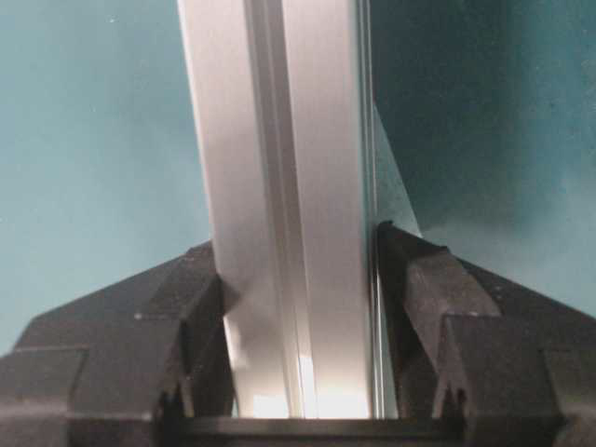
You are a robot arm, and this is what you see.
Would the surface at x=473, y=135 be more than 9 cm from the camera in this shot?
Yes

Is the surface at x=270, y=236 less than 30 cm from the camera?
Yes

Is the surface at x=591, y=33 nearer to the point the photo was taken from than the surface at x=197, y=49?
No

What distance is there between the surface at x=509, y=44 and the surface at x=507, y=173? Give it in cm. Just the number.
3.3

Where along the depth axis is the surface at x=509, y=44, counting from the camera? Give it in cm. Just the number.
14.5

Range to the surface at x=507, y=173? Give it in cm. Just the number.
15.8

What depth would a depth sensor at the camera report for the surface at x=541, y=30? Give it in cm. Just the number.
14.3

